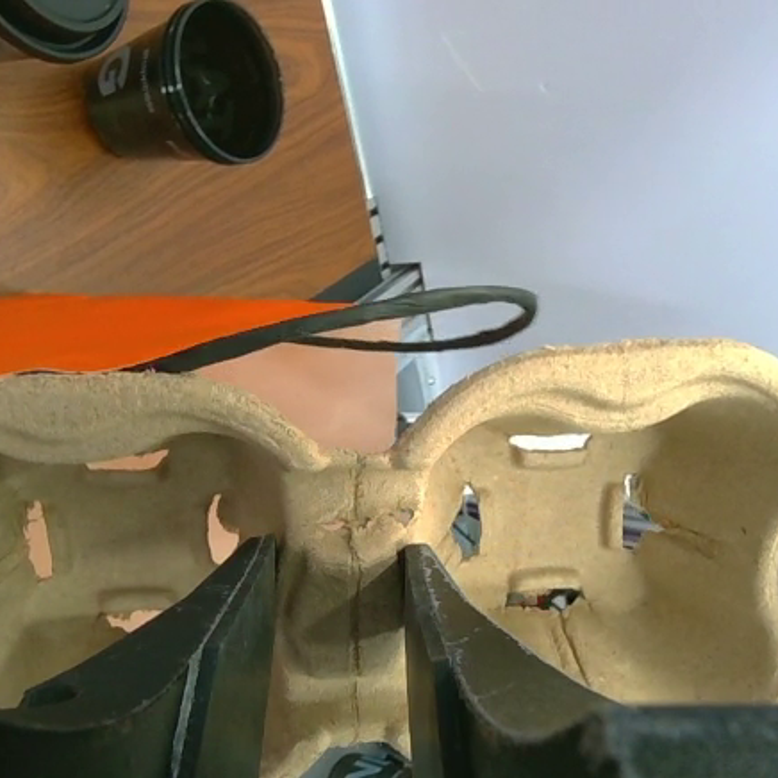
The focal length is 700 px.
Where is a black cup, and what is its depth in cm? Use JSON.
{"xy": [154, 81], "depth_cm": 38.4}
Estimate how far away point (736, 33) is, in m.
0.526
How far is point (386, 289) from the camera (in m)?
0.758
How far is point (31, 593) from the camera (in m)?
0.162
